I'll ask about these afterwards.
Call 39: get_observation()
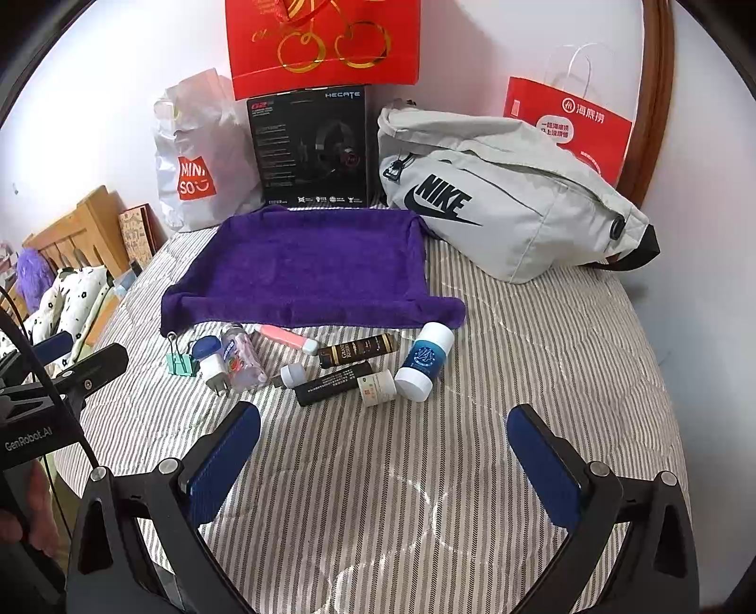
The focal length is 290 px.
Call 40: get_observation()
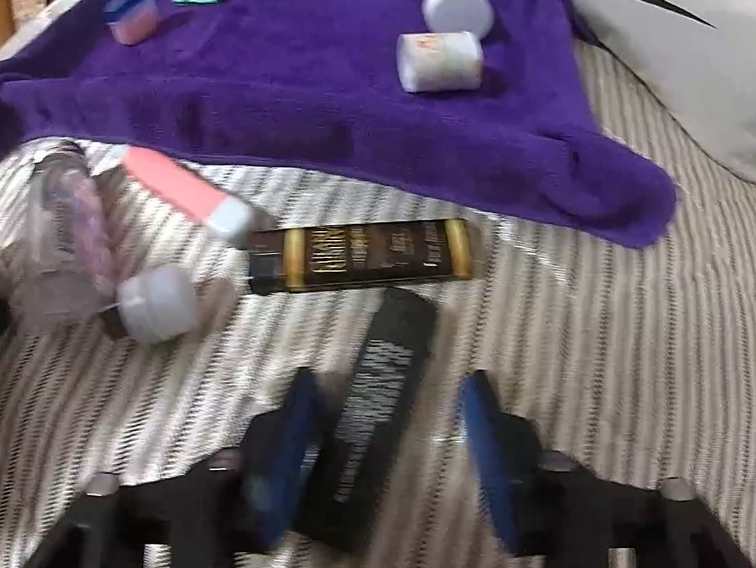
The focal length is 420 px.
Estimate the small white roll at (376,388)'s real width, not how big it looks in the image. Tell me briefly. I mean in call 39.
Approximately 3.2 cm.
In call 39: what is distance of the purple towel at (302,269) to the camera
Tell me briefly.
Estimated at 39.0 cm.
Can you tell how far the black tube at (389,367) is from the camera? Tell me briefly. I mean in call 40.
The depth is 12.2 cm.
